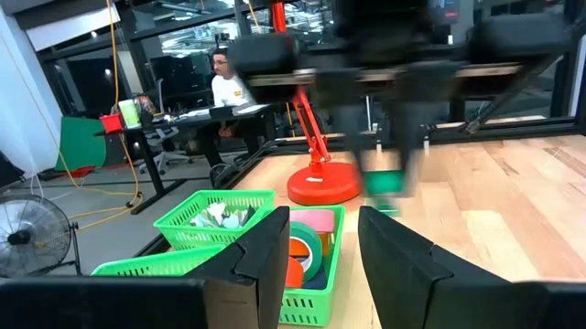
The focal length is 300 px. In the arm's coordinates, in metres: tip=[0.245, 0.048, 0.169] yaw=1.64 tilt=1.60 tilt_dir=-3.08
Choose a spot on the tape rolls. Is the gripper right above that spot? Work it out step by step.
Tape rolls: at (307, 246)
Where the gripper would land: below the picture
Error right in the picture ≈ -0.017 m
Error up in the picture ≈ 0.173 m
Picture right, in the arm's axes = (cos(yaw), sin(yaw)) = (cos(1.64), sin(1.64)) = (-0.069, 0.998)
Picture up, in the arm's axes = (-sin(yaw), cos(yaw)) = (-0.998, -0.069)
Move = error right × picture right + error up × picture up = -0.017 × (-0.069, 0.998) + 0.173 × (-0.998, -0.069) = (-0.171, -0.029) m
Goal = tip + move = (0.245, 0.048) + (-0.171, -0.029) = (0.074, 0.019) m
Length of the move = √((-0.171)² + (-0.029)²) = 0.173 m
Lined up (within 0.02 m)? 0.173 ≥ 0.02, so no
